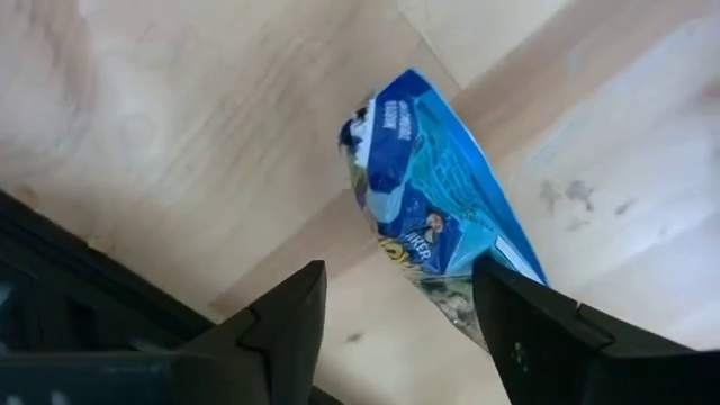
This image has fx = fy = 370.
1. How far apart are the spot at column 141, row 100 and the spot at column 106, row 336 in real space, point to point?
Options: 16 centimetres | 8 centimetres | 30 centimetres
8 centimetres
2. Checking: how far is the spot at column 109, row 88 from my camera right now?
Options: 4 centimetres | 7 centimetres | 11 centimetres
11 centimetres
3. From this vantage point, how far off is the spot at column 141, row 100?
Options: 11 centimetres | 17 centimetres
11 centimetres
4. What margin of depth does the spot at column 615, row 167 have over the spot at column 295, row 369?
Options: 22 centimetres | 48 centimetres | 5 centimetres | 10 centimetres
5 centimetres
5. What's the depth of the spot at column 290, row 233 in this frame?
Options: 3 centimetres | 13 centimetres | 7 centimetres
13 centimetres
6. Can you tell how far the spot at column 106, row 336 is from the camera?
Options: 12 centimetres | 6 centimetres
12 centimetres
7. What's the distance from my viewpoint to the spot at column 565, row 186?
Options: 28 centimetres | 13 centimetres
13 centimetres
